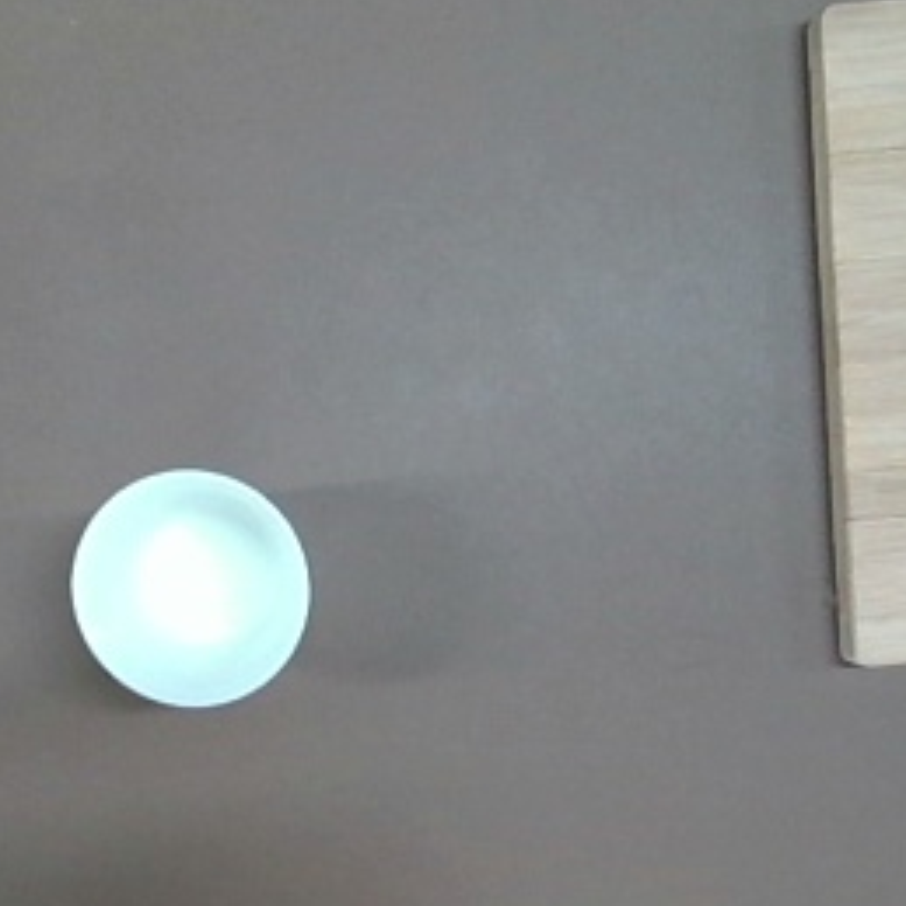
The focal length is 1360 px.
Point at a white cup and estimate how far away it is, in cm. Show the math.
Position in the image: (194, 592)
Opposite edges: (71, 587), (309, 587)
Size in pixels = 309 - 71 = 238 px
True size ≈ 7.7 cm
Depth = focal length × true size / size in pixels = 1360 × 7.7 / 238 = 44.0 cm
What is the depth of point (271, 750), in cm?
52.1
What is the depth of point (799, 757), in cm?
52.0
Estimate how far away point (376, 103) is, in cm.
49.5
